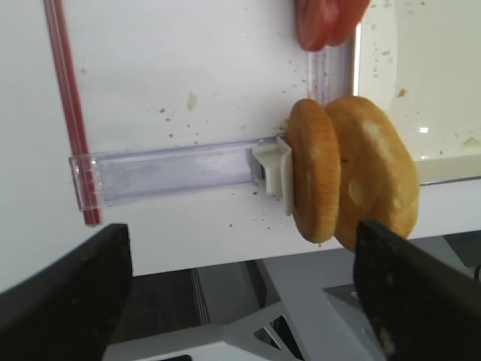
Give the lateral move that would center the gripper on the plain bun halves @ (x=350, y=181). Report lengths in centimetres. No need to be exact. 6 centimetres right
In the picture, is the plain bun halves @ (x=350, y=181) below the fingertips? no
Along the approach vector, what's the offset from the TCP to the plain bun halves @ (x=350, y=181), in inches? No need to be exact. 4 inches
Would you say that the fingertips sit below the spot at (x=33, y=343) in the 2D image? no
